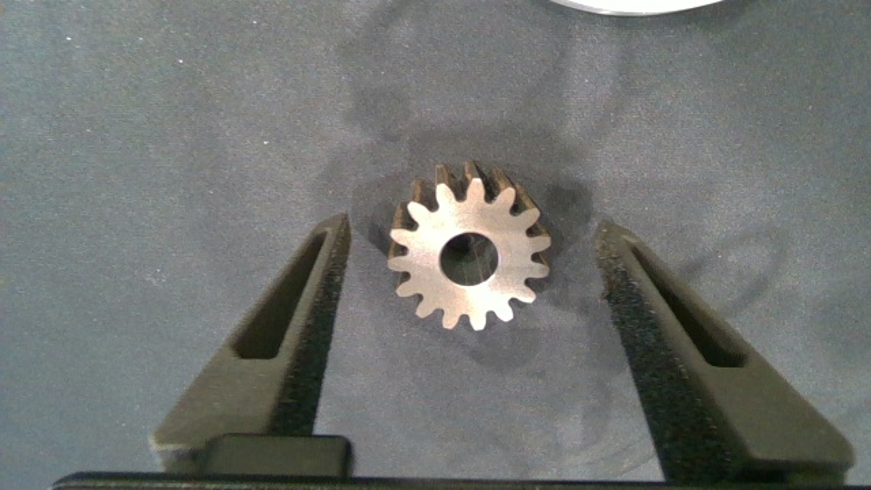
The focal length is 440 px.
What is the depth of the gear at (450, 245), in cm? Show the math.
True size ≈ 3.8 cm
Opposite edges: (393, 242), (545, 250)
Size in the image = √((545 − 393)² + (250 − 242)²) = 152 px
Distance = focal length × true size / size in the image = 440 × 3.8 / 152 = 11.0 cm
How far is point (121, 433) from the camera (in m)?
0.167
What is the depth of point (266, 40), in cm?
11.6
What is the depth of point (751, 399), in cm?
7.0
